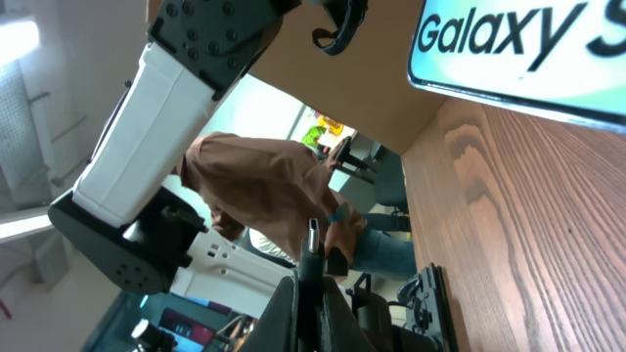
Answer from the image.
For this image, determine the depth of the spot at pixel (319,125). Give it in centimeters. 241.4
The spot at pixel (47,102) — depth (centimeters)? 229.2
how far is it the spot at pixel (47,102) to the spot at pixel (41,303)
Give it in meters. 1.990
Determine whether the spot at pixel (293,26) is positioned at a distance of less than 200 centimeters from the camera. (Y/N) Y
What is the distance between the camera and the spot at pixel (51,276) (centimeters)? 308.9
